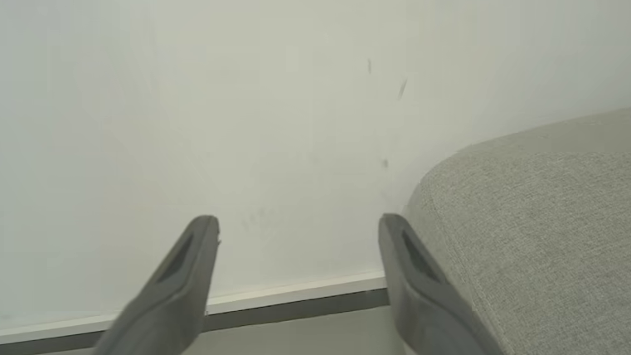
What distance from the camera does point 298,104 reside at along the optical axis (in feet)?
1.646

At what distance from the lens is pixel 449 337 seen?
0.072m

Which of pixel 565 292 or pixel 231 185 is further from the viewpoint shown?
pixel 231 185

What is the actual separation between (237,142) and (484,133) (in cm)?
30.9

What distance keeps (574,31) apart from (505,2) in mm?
85

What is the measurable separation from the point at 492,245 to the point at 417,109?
0.893 ft

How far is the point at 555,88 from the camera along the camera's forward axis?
0.480m

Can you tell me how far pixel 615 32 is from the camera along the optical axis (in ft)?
1.475

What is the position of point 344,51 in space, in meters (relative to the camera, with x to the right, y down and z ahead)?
(0.033, -0.140, 0.472)

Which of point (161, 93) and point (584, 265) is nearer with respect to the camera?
point (584, 265)

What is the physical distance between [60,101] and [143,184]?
0.141 metres

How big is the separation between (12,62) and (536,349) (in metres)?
0.602

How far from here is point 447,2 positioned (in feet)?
1.461

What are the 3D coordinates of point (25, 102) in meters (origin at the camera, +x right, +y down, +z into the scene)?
(-0.365, -0.095, 0.512)

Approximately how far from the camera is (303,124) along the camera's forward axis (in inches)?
20.17

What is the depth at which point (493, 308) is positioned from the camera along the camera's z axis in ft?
0.735

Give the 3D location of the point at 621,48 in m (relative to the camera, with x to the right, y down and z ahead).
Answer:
(0.339, -0.143, 0.456)

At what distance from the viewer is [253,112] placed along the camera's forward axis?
50.8cm

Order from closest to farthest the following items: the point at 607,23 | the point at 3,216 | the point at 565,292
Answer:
the point at 565,292 → the point at 607,23 → the point at 3,216

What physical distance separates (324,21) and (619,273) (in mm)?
369

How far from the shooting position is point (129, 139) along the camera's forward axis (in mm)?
531

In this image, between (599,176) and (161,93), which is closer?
(599,176)

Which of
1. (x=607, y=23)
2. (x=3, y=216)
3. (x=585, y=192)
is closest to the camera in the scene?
(x=585, y=192)
